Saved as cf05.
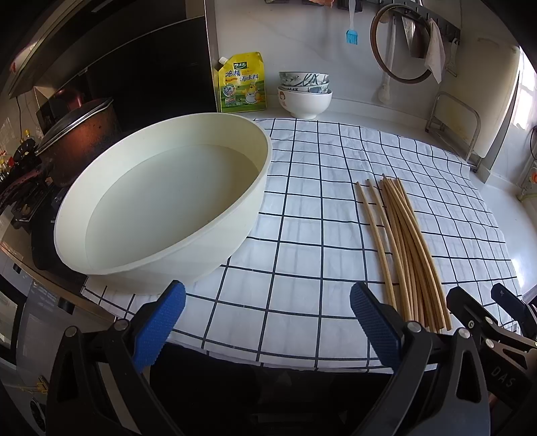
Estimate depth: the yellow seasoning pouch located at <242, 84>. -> The camera is 45.4 cm from the yellow seasoning pouch located at <242, 84>.
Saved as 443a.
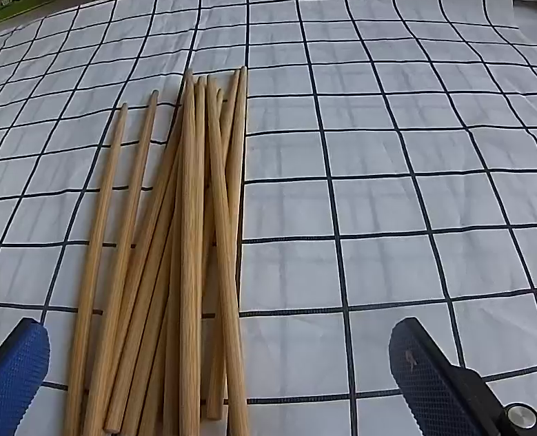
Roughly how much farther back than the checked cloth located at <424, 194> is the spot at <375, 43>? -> by 10.0 cm
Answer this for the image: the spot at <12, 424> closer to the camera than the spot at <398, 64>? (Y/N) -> Y
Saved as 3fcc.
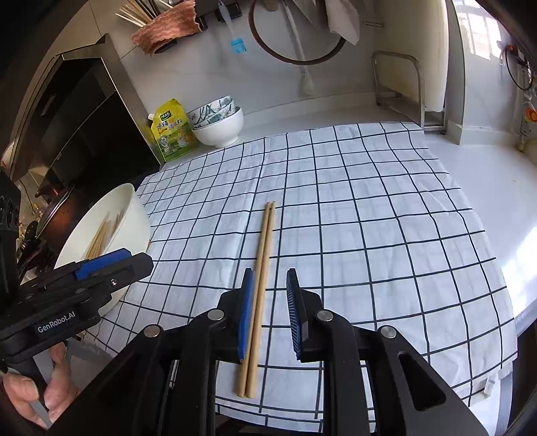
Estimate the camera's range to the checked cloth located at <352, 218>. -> It's roughly 23.0 cm from the lens.
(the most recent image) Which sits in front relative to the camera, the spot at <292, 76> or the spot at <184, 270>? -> Going with the spot at <184, 270>.
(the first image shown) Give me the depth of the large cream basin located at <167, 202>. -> The depth is 23.4 cm.
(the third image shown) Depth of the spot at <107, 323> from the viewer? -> Estimated at 22.1 cm.
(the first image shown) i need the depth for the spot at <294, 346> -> 14.7 cm from the camera.
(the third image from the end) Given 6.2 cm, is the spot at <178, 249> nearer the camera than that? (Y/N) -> N
